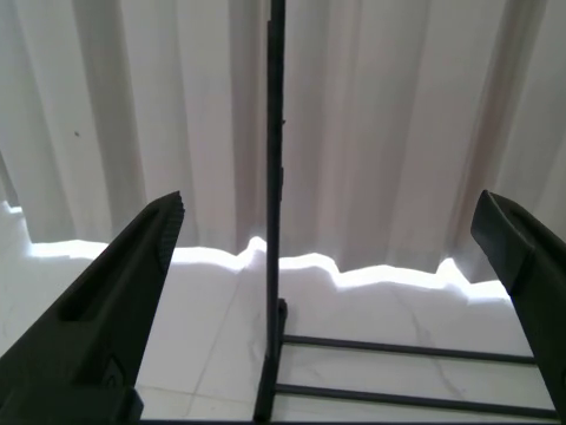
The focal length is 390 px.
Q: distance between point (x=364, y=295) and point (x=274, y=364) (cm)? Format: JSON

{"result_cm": 36.4}

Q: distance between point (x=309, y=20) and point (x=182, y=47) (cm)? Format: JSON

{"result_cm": 32.5}

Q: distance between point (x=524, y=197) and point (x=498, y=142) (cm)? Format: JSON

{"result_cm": 18.2}

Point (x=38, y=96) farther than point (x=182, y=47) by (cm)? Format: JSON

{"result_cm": 15.2}

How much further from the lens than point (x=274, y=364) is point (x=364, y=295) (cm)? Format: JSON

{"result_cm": 23.3}

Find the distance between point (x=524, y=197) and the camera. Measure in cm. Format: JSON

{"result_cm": 103.8}

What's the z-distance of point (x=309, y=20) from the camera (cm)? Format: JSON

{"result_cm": 92.2}

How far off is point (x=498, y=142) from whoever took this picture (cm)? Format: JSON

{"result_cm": 99.3}

